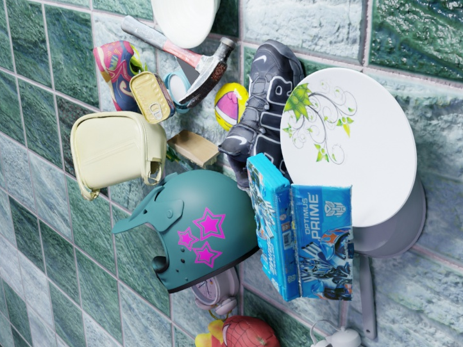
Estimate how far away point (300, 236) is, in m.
0.86
